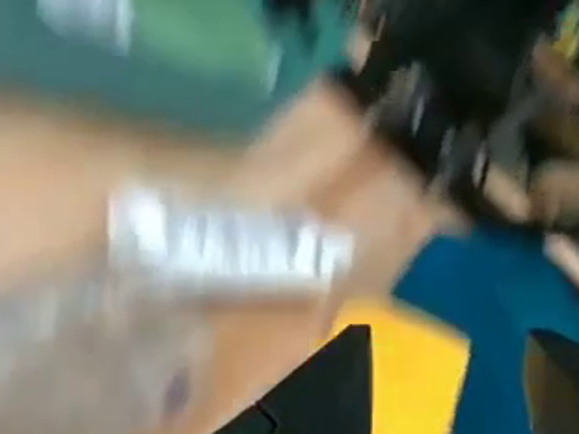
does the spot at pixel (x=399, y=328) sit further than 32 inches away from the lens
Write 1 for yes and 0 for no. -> 0
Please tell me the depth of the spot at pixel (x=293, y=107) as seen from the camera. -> approximately 24.5 inches
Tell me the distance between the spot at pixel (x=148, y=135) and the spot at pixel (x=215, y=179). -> approximately 2.2 inches
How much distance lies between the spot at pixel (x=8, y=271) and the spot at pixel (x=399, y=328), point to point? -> approximately 9.5 inches
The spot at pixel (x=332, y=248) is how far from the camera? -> approximately 17.8 inches
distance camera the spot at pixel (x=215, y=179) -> approximately 18.9 inches
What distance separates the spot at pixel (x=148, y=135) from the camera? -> approximately 18.6 inches
